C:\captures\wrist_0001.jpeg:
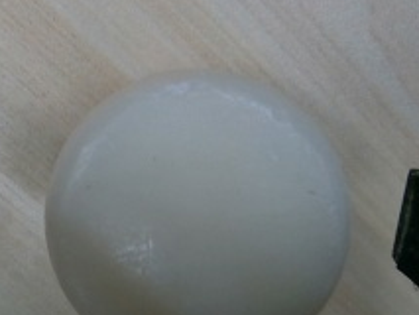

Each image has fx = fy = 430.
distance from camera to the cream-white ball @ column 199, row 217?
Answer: 0.090 metres
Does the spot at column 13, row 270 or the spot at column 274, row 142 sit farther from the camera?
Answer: The spot at column 13, row 270
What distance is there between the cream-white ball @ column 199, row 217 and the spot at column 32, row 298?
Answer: 0.074 metres
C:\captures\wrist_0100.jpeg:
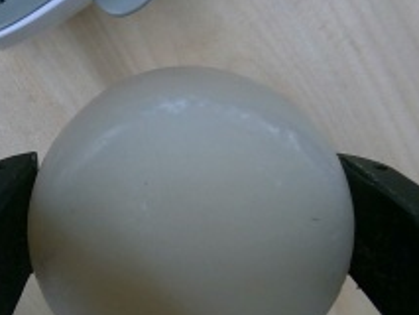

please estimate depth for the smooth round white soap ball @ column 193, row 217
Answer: 0.077 metres
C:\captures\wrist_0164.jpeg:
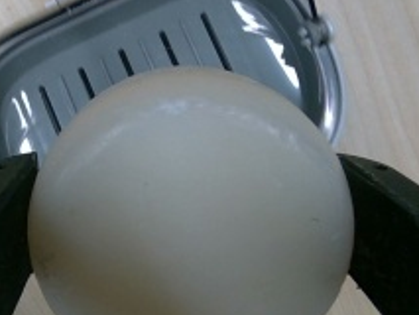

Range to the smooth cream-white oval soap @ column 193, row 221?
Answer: 0.077 metres
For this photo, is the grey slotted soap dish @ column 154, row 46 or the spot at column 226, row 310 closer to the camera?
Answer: The spot at column 226, row 310
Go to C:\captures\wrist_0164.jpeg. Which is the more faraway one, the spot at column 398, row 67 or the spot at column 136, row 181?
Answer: The spot at column 398, row 67
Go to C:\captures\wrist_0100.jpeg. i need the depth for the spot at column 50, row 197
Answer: 0.077 metres
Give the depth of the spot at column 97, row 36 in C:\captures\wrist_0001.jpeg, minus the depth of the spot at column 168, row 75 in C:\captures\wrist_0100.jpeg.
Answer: 0.036 metres
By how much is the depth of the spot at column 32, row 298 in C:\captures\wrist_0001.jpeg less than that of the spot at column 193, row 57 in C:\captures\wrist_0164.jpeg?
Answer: 0.051 metres
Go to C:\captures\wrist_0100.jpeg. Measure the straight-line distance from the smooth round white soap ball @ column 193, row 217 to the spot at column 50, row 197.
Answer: 0.027 metres
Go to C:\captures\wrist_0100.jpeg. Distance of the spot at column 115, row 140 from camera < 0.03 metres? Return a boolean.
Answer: False
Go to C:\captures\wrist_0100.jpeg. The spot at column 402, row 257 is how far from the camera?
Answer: 0.080 metres
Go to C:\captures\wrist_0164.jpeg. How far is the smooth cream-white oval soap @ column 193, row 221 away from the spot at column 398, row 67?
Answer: 0.161 metres
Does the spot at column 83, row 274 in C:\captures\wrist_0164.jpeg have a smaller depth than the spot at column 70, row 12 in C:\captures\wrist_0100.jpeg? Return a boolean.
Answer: True
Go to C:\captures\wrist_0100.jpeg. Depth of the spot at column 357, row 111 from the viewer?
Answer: 0.187 metres
